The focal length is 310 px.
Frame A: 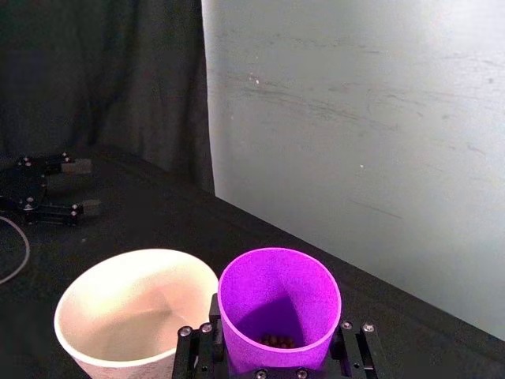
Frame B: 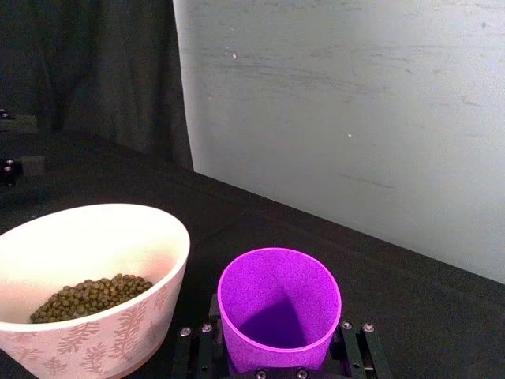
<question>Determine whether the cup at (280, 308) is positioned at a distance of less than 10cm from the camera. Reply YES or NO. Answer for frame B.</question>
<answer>NO.</answer>
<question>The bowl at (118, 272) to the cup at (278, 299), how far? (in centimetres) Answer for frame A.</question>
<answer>Roughly 20.8cm.</answer>
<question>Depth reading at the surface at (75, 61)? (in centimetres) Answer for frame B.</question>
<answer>Roughly 74.2cm.</answer>
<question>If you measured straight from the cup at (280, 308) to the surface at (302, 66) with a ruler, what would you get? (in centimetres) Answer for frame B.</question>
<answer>Roughly 61.1cm.</answer>
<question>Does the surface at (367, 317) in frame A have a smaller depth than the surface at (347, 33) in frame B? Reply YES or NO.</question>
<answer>YES.</answer>
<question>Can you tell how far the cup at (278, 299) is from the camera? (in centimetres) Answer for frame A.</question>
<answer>Roughly 16.3cm.</answer>
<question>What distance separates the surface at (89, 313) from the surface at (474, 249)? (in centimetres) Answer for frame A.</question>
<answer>Roughly 66.7cm.</answer>
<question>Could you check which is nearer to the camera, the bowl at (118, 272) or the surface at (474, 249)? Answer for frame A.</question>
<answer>The bowl at (118, 272).</answer>
